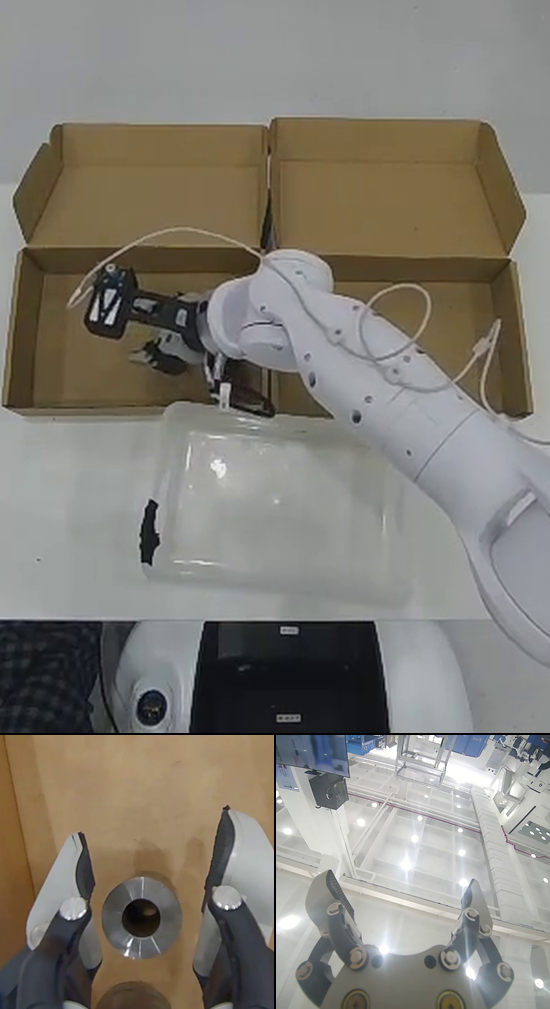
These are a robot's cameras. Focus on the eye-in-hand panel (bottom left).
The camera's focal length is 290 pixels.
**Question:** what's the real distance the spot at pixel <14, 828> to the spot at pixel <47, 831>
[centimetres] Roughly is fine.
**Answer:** It comes to 2 cm.

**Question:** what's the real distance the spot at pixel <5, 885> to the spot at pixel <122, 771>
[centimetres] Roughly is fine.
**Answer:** It comes to 9 cm.

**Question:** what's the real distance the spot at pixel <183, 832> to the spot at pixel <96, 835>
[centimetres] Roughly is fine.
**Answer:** It comes to 5 cm.

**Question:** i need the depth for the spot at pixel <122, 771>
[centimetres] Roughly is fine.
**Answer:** Roughly 18 cm from the viewpoint.

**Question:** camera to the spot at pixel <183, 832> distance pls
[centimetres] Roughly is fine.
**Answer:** 18 cm or so.

